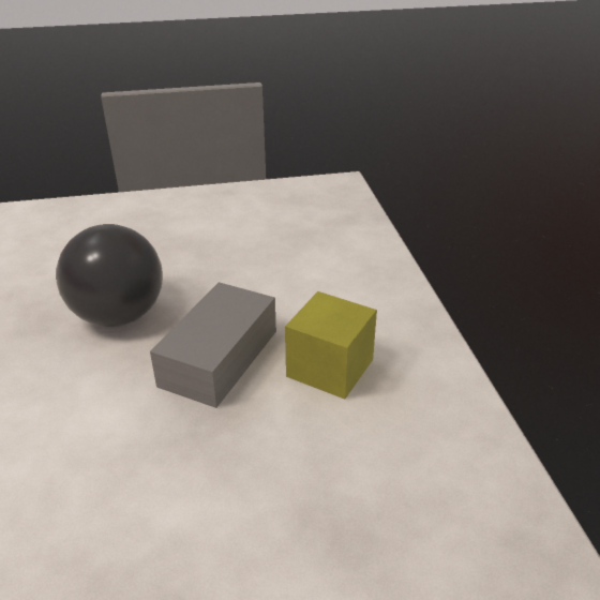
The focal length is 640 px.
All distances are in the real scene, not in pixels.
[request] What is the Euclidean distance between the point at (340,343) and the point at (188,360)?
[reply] 85 millimeters
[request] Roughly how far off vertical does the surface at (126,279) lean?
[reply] 25 deg
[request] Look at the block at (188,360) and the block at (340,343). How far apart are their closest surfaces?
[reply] 25 millimeters
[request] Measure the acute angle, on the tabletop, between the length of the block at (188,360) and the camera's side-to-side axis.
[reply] 65 deg
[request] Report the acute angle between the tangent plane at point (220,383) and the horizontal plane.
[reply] 90 deg
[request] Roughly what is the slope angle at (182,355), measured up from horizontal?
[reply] 1 deg
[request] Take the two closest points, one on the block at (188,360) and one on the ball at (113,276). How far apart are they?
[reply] 30 millimeters
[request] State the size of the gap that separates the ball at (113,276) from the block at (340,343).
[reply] 97 millimeters
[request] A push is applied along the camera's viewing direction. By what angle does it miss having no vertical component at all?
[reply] 36 deg
